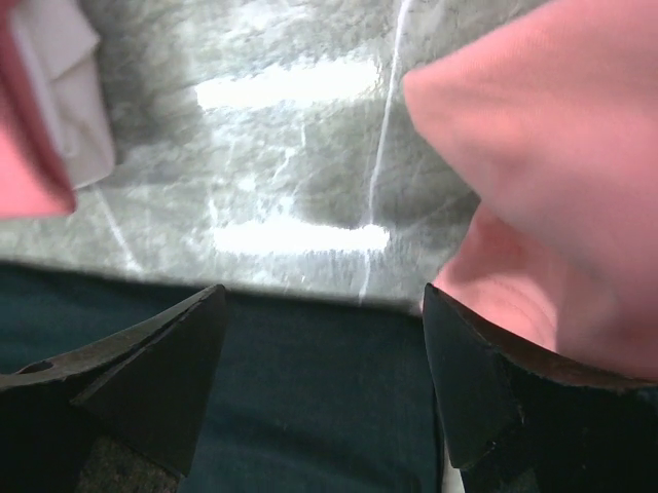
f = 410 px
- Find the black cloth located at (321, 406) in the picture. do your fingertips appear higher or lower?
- Higher
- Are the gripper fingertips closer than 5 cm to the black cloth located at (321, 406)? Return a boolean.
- False
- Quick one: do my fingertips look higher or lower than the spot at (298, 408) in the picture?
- Higher
